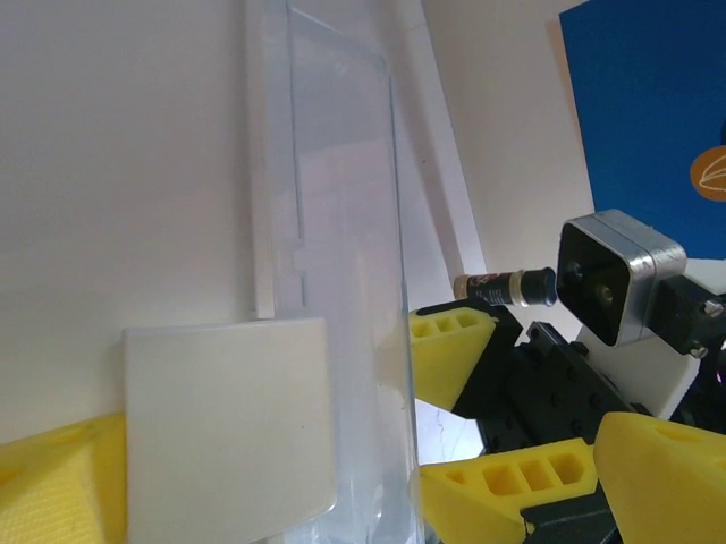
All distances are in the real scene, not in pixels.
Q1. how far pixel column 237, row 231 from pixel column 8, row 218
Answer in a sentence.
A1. A string stretched from pixel column 237, row 231 to pixel column 8, row 218 would measure 4.8 in.

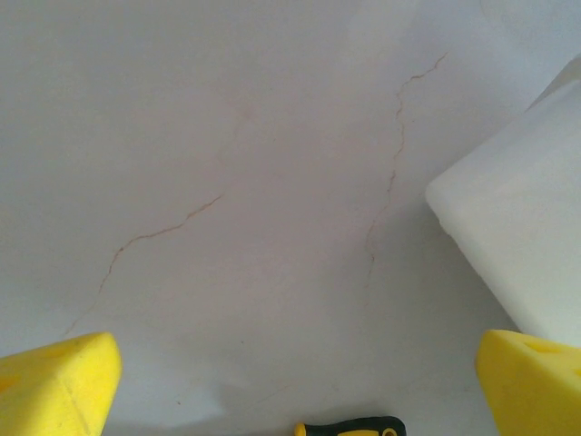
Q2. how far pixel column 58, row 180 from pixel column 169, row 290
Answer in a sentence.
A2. A string stretched from pixel column 58, row 180 to pixel column 169, row 290 would measure 3.9 in.

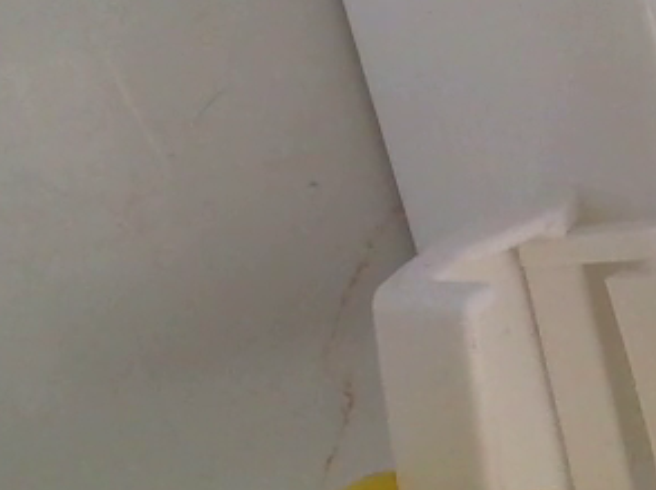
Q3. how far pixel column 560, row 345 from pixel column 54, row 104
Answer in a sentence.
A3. A string stretched from pixel column 560, row 345 to pixel column 54, row 104 would measure 2.9 in.

